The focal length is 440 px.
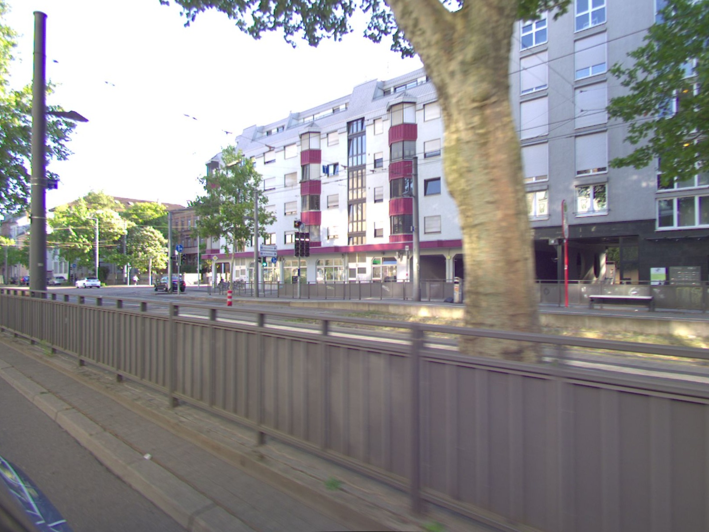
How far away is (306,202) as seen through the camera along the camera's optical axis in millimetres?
40951

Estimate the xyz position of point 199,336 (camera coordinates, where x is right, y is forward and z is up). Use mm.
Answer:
(-3233, 9350, -1430)

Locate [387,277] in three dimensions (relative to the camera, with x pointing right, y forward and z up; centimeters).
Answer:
(296, 3854, -94)

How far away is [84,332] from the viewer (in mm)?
5910

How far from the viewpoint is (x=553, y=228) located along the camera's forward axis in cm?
2647

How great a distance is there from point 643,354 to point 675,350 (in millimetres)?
1207

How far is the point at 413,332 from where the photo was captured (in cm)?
1243

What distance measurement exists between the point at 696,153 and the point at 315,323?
1254 cm

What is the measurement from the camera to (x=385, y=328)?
13393 millimetres

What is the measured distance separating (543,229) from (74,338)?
1025 inches

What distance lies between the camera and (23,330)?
8.38 meters

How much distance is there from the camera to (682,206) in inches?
928

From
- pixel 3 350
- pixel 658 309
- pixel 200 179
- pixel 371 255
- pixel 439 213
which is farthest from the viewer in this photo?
pixel 371 255

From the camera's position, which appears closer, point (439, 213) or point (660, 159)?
point (660, 159)

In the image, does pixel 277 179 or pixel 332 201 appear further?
pixel 277 179

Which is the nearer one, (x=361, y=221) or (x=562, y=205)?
(x=562, y=205)

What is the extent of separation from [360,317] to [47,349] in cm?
1105

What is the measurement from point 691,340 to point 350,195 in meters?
30.6

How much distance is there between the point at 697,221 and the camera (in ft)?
71.3

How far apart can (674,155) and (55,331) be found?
1670 cm

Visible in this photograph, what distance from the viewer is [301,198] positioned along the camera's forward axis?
41303mm

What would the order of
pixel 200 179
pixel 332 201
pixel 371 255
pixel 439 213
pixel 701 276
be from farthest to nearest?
pixel 332 201 > pixel 371 255 > pixel 439 213 > pixel 200 179 > pixel 701 276

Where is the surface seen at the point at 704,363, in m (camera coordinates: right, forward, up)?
(6.08, 7.46, -1.65)
